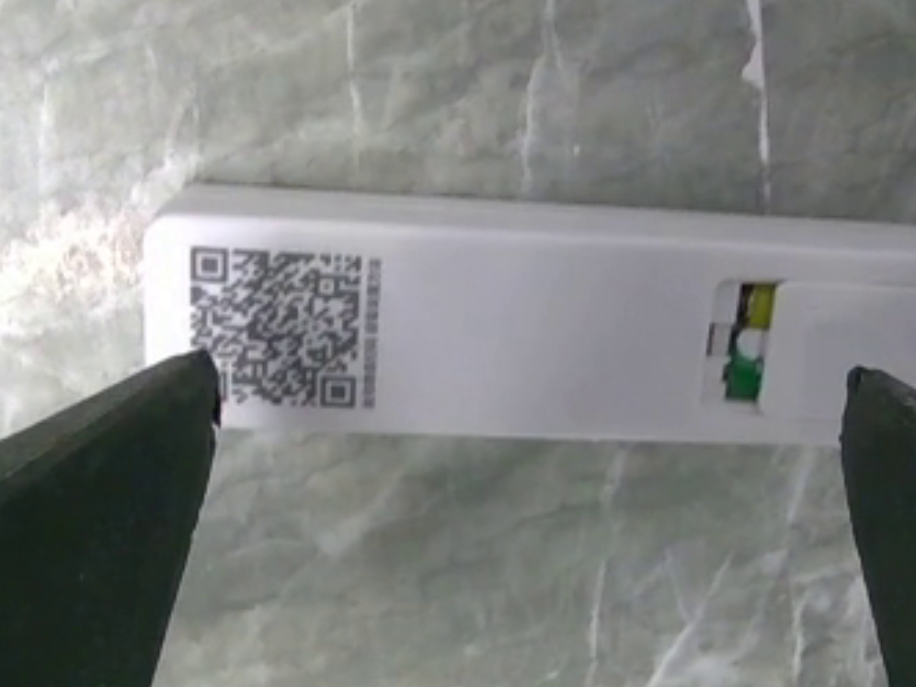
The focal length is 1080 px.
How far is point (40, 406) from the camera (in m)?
0.187
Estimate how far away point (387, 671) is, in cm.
21.1
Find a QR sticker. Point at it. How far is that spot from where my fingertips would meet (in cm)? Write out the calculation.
Where the fingertips would meet: at (527, 386), depth ≈ 14.9 cm
QR sticker: at (282, 318), depth ≈ 16.5 cm
Ahead = object depth - fingertip depth = 16.5 - 14.9 = 1.6 cm
Right of the fingertips ≈ -3.8 cm
Down from the fingertips ≈ -0.8 cm
Total distance = √(ahead² + right² + down²) = √(1.6² + (-3.8)² + (-0.8)²) = 4.2 cm
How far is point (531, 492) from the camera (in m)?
0.203
